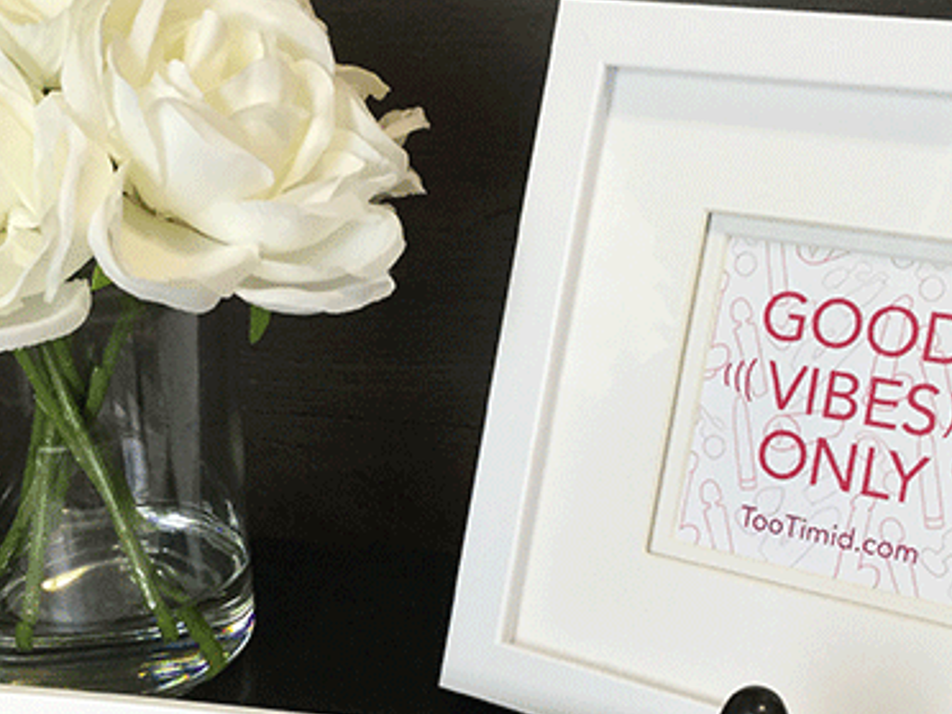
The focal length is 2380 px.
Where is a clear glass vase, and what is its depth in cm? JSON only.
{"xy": [101, 505], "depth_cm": 72.3}
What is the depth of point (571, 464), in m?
0.71
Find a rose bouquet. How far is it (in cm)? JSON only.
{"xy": [49, 142], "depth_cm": 61.4}
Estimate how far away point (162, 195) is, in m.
0.63
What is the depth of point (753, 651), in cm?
67.6
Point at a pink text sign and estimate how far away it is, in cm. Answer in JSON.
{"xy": [858, 415], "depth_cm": 66.5}
